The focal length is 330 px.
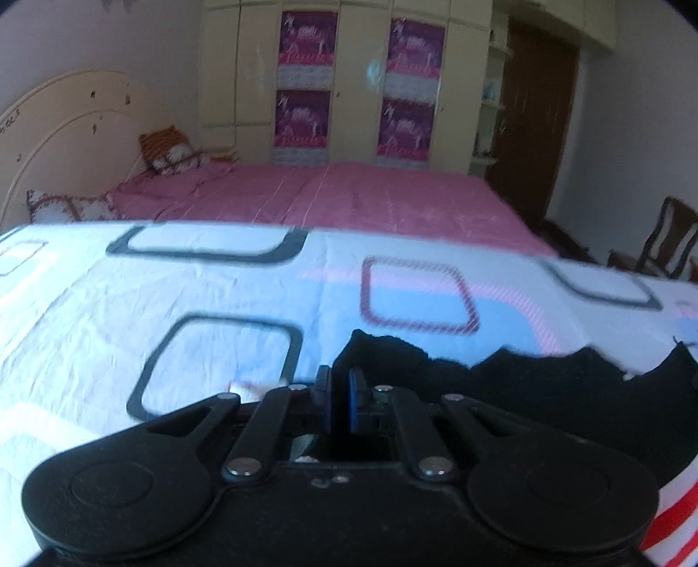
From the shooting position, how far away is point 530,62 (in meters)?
1.986

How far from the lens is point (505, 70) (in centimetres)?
207.0

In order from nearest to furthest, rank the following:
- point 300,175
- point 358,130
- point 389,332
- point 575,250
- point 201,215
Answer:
point 389,332, point 201,215, point 300,175, point 358,130, point 575,250

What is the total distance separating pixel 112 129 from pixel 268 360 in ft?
4.971

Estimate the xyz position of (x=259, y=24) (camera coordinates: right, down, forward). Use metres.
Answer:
(-0.573, -1.860, 1.589)

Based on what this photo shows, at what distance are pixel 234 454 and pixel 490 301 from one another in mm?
288

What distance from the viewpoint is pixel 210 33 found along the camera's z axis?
62.02 inches

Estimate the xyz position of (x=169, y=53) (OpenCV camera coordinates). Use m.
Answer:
(-1.034, -1.438, 1.314)

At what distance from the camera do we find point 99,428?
0.145 m

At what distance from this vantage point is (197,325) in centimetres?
23.4

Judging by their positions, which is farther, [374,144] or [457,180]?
[374,144]

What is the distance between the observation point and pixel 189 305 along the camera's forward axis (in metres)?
0.252

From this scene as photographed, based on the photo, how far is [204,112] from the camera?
6.371 ft

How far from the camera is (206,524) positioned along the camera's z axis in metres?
0.041

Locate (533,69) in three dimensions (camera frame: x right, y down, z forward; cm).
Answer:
(173.4, -206.1, 202.3)

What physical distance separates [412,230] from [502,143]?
2263 mm

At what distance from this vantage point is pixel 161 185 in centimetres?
125.8

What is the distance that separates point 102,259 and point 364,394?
0.350m

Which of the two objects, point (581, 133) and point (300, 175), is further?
point (581, 133)

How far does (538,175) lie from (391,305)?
3.251 metres

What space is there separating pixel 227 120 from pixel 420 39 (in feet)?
4.902

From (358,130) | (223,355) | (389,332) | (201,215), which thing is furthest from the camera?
(358,130)
